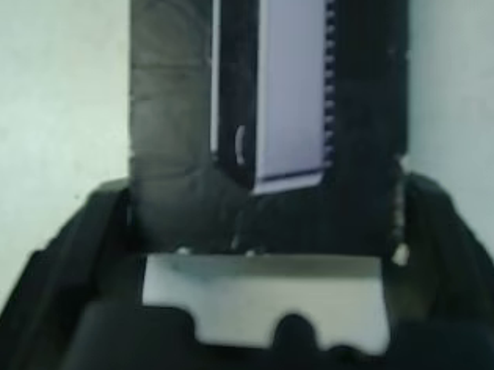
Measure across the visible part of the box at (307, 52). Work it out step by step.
Real span ≈ 5.9 cm
Edges: (130, 52), (406, 52)
Span in the image = 406 - 130 = 276 px
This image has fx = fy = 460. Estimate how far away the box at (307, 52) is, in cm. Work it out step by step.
Distance from the camera = focal length * real span / span in the image = 460 * 5.9 / 276 = 9.8 cm
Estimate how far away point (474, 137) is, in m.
0.127
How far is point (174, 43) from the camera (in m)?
0.098
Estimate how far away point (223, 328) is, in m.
0.126
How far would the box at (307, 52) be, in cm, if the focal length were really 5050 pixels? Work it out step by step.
Distance from the camera = focal length * real span / span in the image = 5050 * 5.9 / 276 = 108.0 cm
